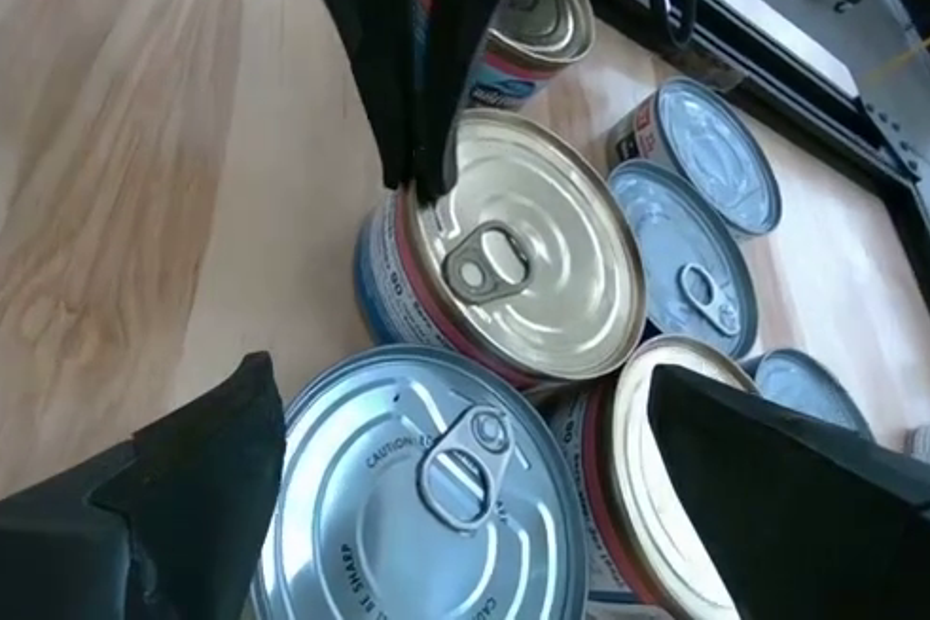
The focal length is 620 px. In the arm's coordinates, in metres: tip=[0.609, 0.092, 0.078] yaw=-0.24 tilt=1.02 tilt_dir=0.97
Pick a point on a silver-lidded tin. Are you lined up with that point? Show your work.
Silver-lidded tin: at (444, 478)
Where the gripper would land if lowered vertically: (381, 448)
Offset right in the image ≈ 0.017 m
Offset up in the image ≈ -0.004 m
Image right, in the arm's axes = (cos(yaw), sin(yaw)) = (cos(-0.24), sin(-0.24)) = (0.971, -0.238)
Image up, in the arm's axes = (-sin(yaw), cos(yaw)) = (0.238, 0.971)
Move = offset right * image right + offset up * image up = 0.017 * (0.971, -0.238) + (-0.004) * (0.238, 0.971) = (0.016, -0.008) m
Target = tip + move = (0.609, 0.092) + (0.016, -0.008) = (0.625, 0.084) m
Distance to move = sqrt(0.016^2 + (-0.008)^2) = 0.018 m
Lined up (within 0.02 m)? 0.018 < 0.02, so yes
